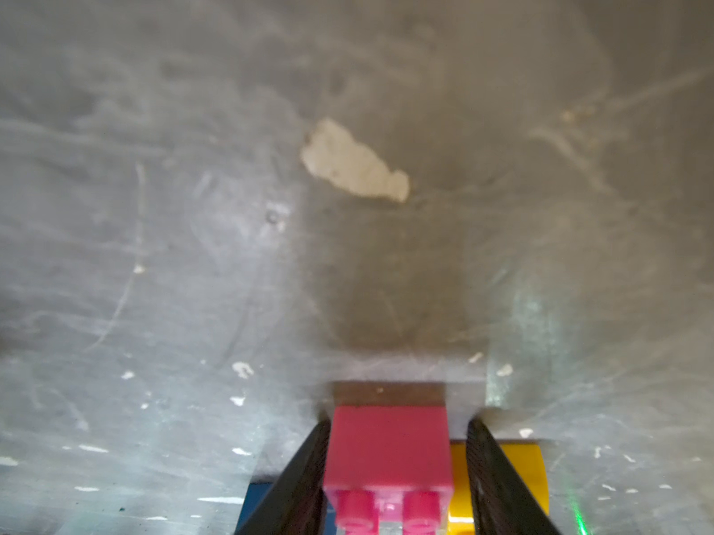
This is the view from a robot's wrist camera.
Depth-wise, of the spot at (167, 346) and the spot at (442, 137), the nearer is the spot at (442, 137).
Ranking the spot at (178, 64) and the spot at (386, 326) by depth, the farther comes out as the spot at (386, 326).
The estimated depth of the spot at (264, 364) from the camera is 0.08m.
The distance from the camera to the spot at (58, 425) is 0.11m.
